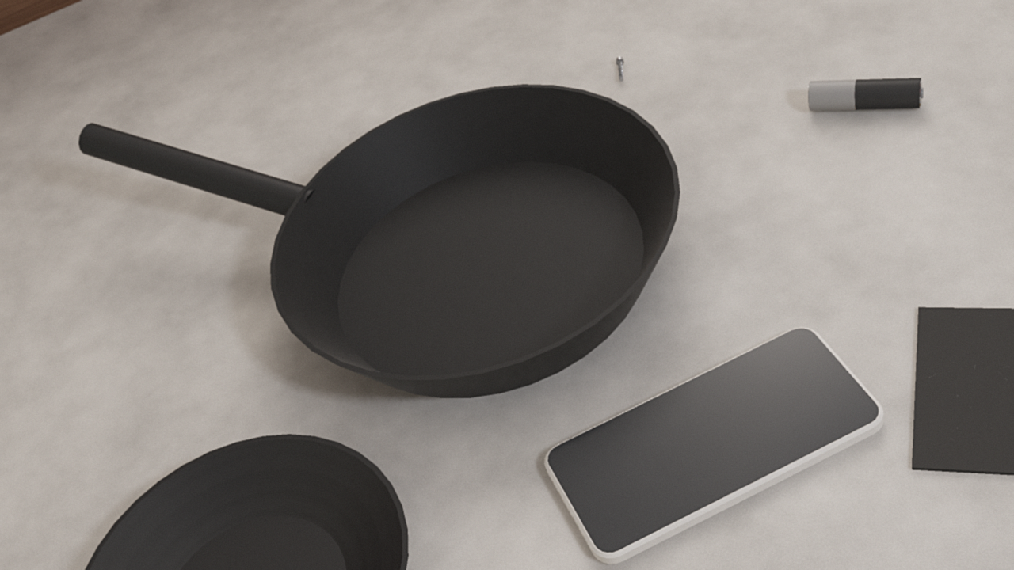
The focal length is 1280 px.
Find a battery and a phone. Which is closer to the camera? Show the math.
Battery: at (865, 94), depth ≈ 76.4 cm
Phone: at (710, 443), depth ≈ 62.4 cm
Depths: 62.4 < 76.4
Closer: phone
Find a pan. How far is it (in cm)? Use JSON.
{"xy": [457, 234], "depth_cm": 78.2}
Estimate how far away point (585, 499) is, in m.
0.62
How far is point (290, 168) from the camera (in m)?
0.88
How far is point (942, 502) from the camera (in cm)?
58.0
